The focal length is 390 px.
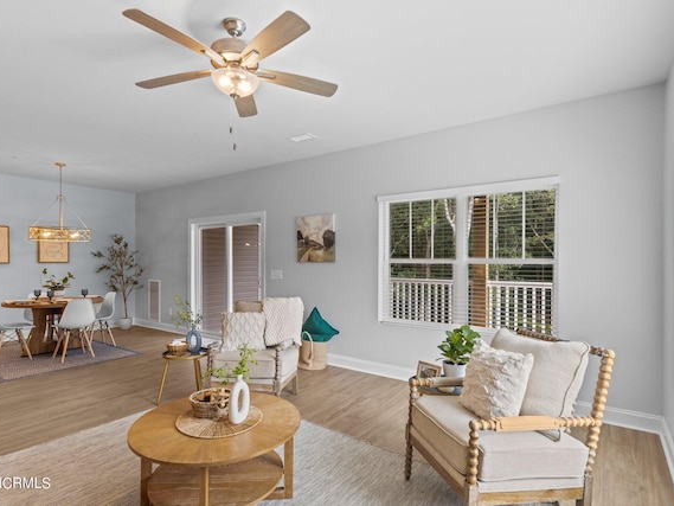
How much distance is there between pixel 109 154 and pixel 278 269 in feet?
8.71

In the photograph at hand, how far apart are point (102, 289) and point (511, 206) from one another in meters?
7.10

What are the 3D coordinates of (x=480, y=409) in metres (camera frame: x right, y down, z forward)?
(0.76, 0.83, 2.07)

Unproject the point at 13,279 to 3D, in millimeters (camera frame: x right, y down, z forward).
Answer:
(-5267, 423, 6091)

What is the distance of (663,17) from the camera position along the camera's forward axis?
7.33 feet

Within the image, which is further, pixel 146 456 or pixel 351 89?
pixel 351 89

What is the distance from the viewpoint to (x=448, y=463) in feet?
6.37

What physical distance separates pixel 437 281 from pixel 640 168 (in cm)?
194

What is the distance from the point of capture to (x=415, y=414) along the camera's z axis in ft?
7.61

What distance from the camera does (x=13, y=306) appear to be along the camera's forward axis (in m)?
4.87

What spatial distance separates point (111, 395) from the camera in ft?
12.1

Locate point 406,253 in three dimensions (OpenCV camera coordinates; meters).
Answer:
(0.79, 0.00, 4.39)

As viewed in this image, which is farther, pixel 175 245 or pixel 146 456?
pixel 175 245

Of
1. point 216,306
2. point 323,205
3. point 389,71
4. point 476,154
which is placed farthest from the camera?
point 216,306

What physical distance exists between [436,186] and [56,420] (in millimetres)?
4086

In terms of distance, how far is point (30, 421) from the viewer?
121 inches

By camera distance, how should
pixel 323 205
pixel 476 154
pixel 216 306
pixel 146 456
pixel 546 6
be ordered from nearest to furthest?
pixel 146 456 < pixel 546 6 < pixel 476 154 < pixel 323 205 < pixel 216 306

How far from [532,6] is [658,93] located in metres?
1.68

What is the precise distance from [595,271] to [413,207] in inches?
70.2

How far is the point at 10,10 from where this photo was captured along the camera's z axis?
204 cm

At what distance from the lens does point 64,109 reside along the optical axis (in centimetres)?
341

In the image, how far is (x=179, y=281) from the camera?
22.3 ft
